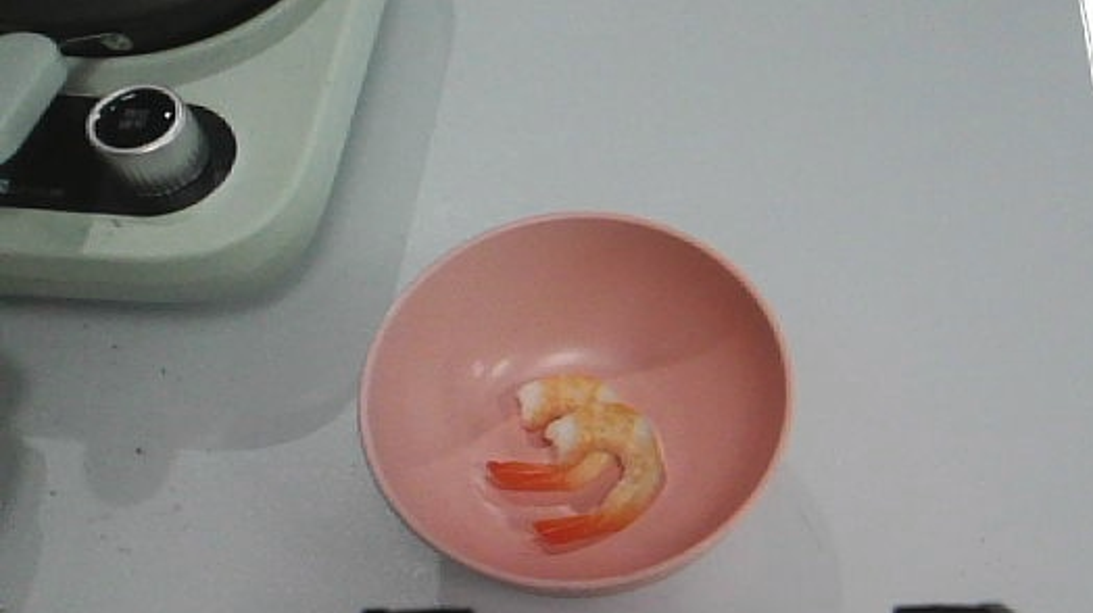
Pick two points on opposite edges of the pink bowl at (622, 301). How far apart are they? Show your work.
True size ≈ 13.2 cm
Edges: (392, 308), (758, 491)
Apparent size = √((758 - 392)² + (491 - 308)²) = 409 px
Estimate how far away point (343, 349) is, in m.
0.395
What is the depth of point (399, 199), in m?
0.429
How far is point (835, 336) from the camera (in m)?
0.401
